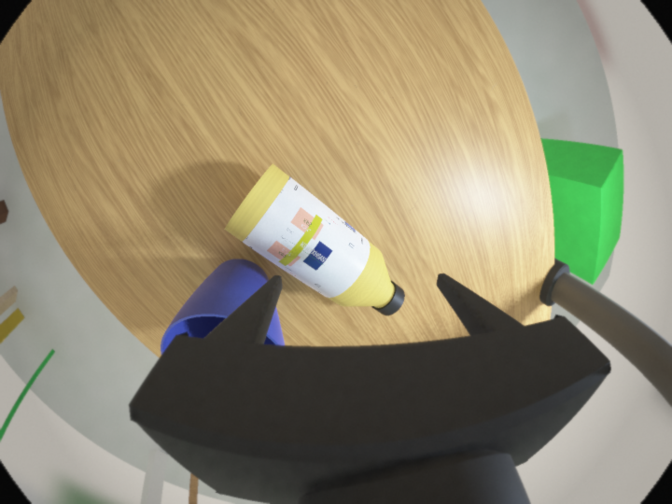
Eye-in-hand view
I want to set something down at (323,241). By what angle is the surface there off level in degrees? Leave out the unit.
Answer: 22
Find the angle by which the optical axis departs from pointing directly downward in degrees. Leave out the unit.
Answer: 25
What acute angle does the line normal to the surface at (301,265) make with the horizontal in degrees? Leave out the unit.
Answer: 66
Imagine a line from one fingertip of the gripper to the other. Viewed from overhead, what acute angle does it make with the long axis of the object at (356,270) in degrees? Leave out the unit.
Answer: 41
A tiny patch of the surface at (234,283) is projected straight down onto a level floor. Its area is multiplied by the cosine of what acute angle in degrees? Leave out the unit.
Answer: 84
